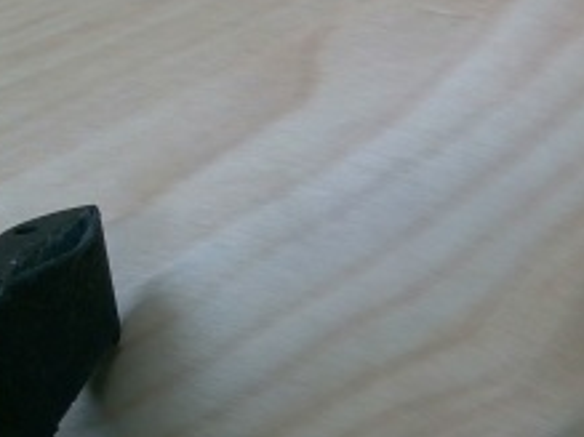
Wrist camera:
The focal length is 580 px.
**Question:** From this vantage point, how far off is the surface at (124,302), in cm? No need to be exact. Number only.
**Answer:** 10

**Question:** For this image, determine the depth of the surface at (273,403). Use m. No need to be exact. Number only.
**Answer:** 0.09

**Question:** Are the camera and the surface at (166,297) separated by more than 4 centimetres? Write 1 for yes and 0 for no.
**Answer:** 1

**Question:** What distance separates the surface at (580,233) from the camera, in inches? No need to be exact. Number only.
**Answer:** 4

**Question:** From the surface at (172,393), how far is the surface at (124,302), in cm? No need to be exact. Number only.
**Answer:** 2

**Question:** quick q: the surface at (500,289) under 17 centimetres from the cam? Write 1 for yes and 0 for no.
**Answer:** 1

